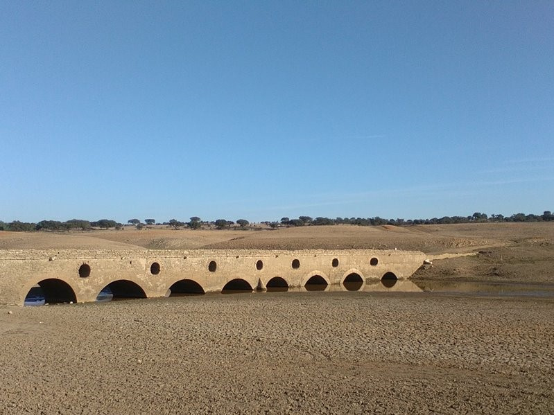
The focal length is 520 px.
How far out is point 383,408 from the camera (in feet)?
33.6

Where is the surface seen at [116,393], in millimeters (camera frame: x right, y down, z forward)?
(-3487, 4045, 11320)

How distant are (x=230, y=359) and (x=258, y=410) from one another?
422 cm

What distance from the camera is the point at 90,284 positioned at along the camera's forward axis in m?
27.9

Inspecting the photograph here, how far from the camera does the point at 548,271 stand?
4438cm

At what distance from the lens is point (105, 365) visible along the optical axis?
1362 cm

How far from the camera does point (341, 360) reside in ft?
46.6

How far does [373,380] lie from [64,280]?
778 inches

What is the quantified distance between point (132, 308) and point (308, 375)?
14.4m

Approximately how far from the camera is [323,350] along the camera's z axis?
15.4 m

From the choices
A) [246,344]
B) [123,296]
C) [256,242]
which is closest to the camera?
[246,344]

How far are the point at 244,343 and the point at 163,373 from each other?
12.6 ft

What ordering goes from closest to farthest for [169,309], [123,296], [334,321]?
[334,321], [169,309], [123,296]

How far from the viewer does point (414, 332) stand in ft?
60.0

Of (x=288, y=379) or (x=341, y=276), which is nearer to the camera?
(x=288, y=379)

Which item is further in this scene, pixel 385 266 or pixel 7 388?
pixel 385 266

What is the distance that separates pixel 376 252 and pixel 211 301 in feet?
67.6

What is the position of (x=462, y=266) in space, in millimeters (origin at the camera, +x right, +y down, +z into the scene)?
(17466, 5539, 48875)

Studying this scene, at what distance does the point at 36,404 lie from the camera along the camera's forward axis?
1060 centimetres

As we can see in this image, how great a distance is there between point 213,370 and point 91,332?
22.8 ft

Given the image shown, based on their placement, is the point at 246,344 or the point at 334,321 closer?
the point at 246,344

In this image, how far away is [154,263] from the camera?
31.0 metres

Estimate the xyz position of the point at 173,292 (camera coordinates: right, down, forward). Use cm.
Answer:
(-718, 588, 3612)
